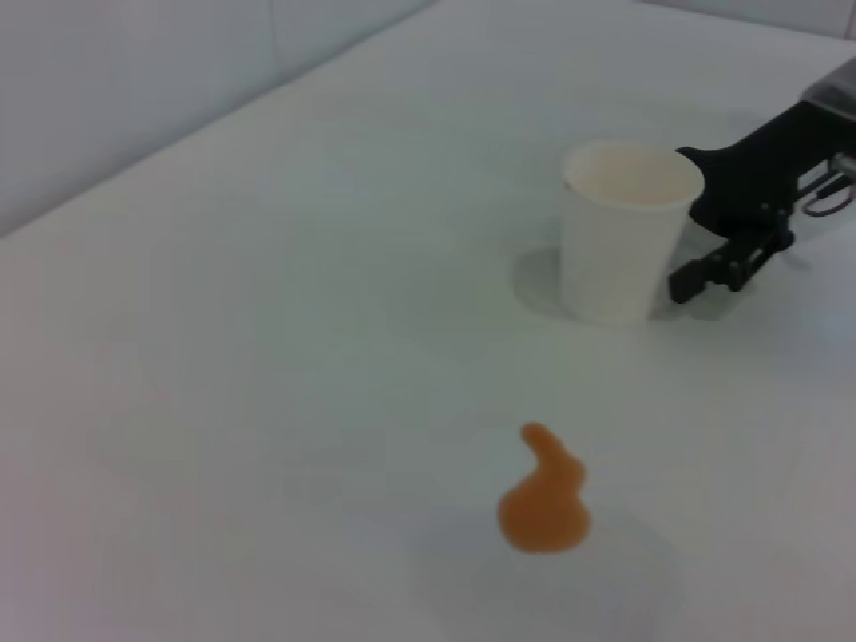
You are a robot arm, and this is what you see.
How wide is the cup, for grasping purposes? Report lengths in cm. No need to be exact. about 6 cm
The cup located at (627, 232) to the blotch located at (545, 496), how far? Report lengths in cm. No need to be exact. about 14 cm
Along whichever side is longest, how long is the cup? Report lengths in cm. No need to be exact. about 10 cm
